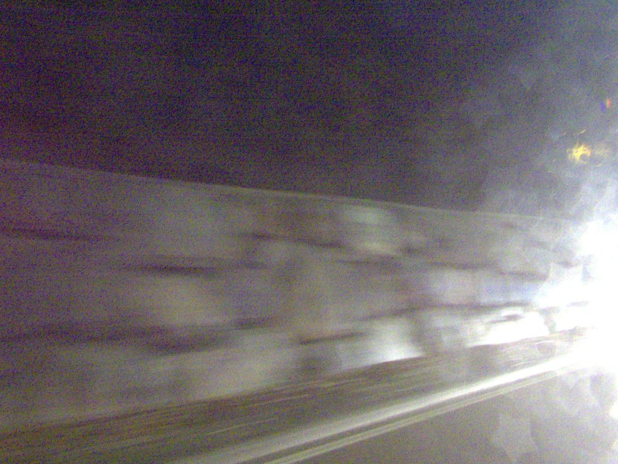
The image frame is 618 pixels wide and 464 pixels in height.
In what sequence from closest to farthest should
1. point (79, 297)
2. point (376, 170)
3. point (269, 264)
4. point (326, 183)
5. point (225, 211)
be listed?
point (79, 297) < point (225, 211) < point (269, 264) < point (326, 183) < point (376, 170)

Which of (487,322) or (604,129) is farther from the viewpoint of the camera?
(604,129)

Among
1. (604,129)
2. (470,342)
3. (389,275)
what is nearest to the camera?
(389,275)

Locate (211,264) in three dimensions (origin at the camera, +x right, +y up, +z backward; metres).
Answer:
(-0.99, -0.32, -5.43)

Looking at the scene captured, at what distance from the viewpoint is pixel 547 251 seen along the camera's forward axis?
10404 millimetres

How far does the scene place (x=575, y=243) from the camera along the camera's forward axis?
11.4 metres

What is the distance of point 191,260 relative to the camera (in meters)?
5.27

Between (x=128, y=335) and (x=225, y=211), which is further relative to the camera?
(x=225, y=211)

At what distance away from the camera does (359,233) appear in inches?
273

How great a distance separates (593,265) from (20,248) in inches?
440

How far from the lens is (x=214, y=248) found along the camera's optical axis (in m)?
5.43

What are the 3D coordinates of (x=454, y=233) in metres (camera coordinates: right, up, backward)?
(2.30, -0.03, -8.41)

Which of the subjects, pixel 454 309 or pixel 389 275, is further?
pixel 454 309

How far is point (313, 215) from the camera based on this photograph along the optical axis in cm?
634

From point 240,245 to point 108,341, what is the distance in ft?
5.59

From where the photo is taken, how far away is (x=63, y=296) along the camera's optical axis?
4368 mm

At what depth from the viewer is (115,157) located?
8.46 metres

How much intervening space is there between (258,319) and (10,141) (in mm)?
4525

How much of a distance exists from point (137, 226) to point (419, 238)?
4.22 metres

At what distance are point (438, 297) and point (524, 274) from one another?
2.96 metres

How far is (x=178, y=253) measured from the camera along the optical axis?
5141 mm

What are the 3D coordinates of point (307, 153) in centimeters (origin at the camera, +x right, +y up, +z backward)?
(-3, 180, -1290)

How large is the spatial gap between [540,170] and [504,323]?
38.0 feet
